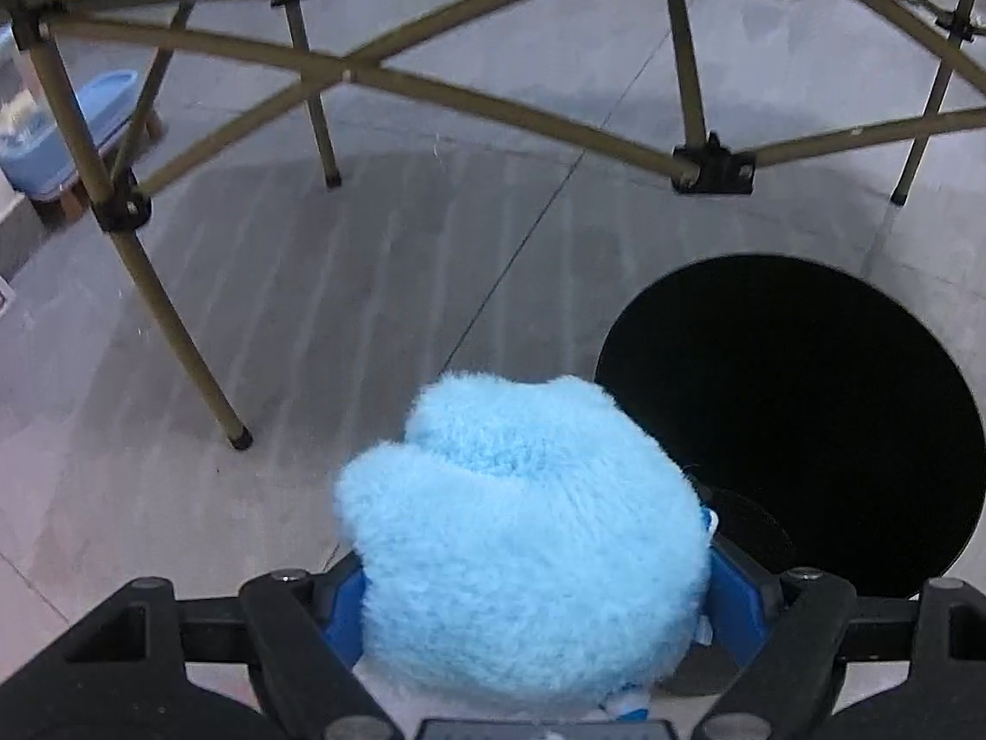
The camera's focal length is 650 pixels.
In standard image coordinates, is the x value of the round black bin at <804, 404> greater than half the image width?
Answer:
yes
Assuming x increases rightward, does the round black bin at <804, 404> have a smaller x-coordinate than the image's centre pixel?
Answer:
no
